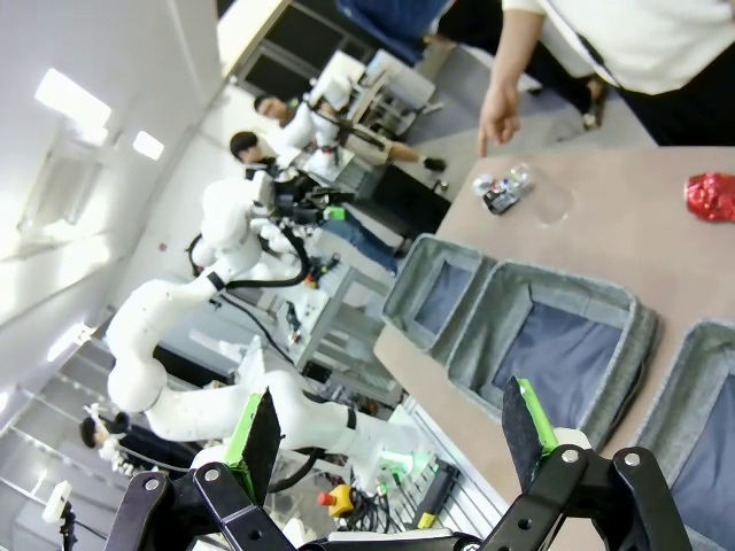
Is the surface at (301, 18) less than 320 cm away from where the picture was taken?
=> no
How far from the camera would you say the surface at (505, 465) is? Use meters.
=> approx. 0.562 m
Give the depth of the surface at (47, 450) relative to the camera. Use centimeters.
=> approx. 281.9 cm
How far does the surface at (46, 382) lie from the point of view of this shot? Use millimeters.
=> approx. 3418 mm
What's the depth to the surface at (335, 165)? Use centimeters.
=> approx. 263.3 cm
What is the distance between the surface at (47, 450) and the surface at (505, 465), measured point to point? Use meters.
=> approx. 4.036 m
